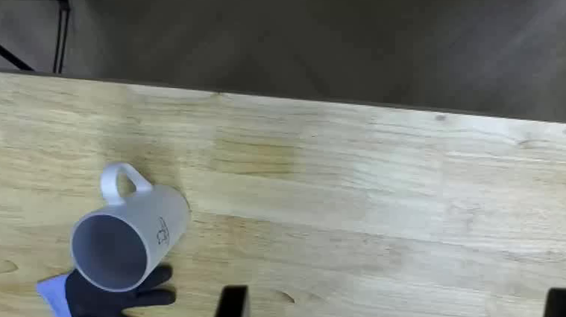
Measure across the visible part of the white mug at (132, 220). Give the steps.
Physical size ≈ 12.4 cm
Opposite edges: (97, 285), (152, 185)
Size in pixels = √((152 − 97)² + (285 − 185)²) = 114 px
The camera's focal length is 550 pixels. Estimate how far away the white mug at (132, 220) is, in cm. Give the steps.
Depth = focal length × physical size / size in pixels = 550 × 12.4 / 114 = 59.8 cm
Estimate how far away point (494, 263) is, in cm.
59.1
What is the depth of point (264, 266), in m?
0.649
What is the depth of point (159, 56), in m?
1.274
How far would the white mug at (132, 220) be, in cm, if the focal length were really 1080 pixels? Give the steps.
Depth = focal length × physical size / size in pixels = 1080 × 12.4 / 114 = 117.5 cm
